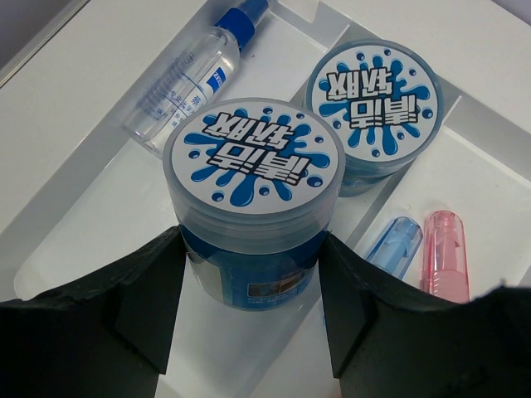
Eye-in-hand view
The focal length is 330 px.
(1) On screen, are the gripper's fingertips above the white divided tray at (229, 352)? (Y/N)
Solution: Y
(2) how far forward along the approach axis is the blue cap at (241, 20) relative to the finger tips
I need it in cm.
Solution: 14 cm
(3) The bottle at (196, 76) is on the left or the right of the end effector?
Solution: left
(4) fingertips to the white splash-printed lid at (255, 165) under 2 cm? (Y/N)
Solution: N
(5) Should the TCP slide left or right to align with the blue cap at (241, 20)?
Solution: left
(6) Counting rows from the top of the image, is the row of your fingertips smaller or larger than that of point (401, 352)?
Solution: smaller
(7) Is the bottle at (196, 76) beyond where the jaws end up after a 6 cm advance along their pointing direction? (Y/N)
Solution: Y
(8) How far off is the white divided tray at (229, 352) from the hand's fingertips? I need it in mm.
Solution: 88 mm
